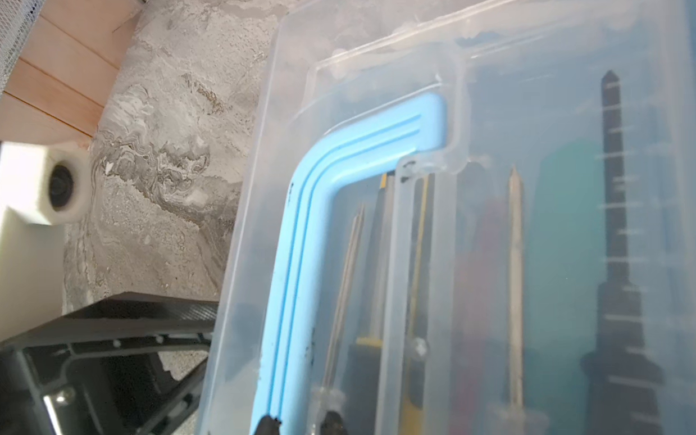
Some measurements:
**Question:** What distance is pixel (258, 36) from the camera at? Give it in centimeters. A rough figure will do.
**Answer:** around 39 cm

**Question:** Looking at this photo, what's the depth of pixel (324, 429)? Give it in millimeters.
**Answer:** around 88 mm

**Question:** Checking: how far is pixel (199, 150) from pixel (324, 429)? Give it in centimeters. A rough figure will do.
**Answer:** around 35 cm

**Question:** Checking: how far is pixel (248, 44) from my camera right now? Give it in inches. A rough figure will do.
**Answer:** around 16 in

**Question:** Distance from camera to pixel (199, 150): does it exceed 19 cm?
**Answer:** yes

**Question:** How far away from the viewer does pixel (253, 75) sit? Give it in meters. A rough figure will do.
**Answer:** around 0.38 m

